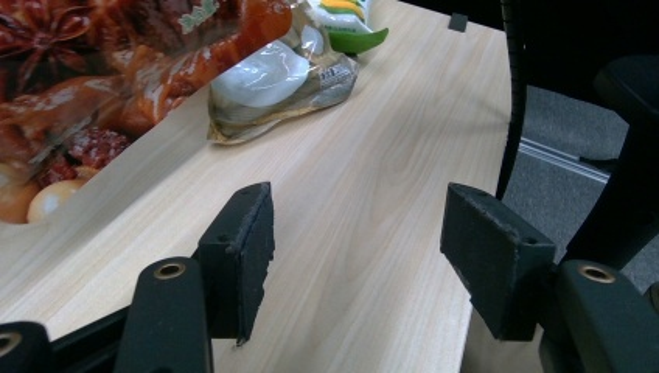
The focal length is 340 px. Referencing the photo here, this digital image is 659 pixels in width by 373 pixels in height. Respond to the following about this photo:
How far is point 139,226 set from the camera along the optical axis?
201 mm

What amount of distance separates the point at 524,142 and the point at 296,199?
1388mm

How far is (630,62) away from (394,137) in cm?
21.5

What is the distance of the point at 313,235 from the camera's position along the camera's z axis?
0.208 metres

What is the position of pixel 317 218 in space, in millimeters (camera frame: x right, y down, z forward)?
(-8, 20, 217)

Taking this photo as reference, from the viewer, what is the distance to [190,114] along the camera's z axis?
0.268m

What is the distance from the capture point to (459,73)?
1.144 feet

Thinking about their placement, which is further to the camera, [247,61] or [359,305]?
[247,61]

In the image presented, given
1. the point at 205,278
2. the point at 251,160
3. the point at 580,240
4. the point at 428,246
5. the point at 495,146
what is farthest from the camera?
the point at 580,240

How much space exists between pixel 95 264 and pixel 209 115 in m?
0.120

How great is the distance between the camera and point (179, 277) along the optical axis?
65 millimetres

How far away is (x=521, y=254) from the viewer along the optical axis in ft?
0.231

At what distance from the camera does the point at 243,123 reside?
0.249 metres

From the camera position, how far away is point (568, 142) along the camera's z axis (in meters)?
1.376

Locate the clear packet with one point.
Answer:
(272, 86)

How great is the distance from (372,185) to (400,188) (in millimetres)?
20

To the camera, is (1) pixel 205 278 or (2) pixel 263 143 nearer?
(1) pixel 205 278

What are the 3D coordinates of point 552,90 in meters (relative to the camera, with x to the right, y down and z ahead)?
(1.034, -0.445, 1.553)
